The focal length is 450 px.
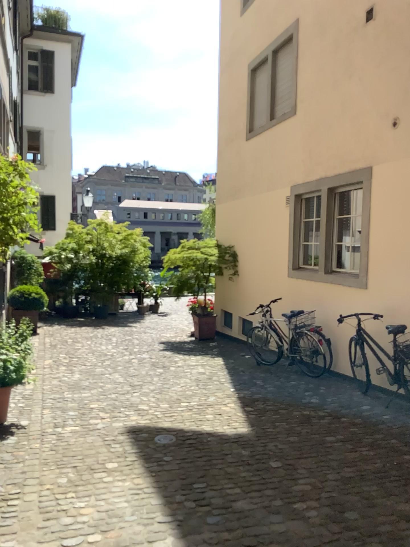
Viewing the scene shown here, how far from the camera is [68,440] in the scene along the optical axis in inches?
153

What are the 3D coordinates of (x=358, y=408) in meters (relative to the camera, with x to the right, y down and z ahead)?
(1.68, 1.50, 4.98)

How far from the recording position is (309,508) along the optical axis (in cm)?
277

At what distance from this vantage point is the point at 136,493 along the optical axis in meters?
2.92

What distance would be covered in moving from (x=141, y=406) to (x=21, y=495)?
6.57 ft

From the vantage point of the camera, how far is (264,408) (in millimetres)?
4863

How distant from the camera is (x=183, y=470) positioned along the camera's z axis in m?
3.28

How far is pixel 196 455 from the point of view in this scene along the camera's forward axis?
3551mm

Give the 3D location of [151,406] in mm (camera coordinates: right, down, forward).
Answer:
(-578, 1428, 4832)

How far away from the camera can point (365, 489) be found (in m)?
3.02

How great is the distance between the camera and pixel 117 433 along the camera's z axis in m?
4.02

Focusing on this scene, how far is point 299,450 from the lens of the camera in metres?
3.70

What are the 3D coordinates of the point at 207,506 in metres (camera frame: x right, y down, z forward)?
(0.01, 1.43, 2.77)

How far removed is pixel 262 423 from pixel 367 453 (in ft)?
3.38
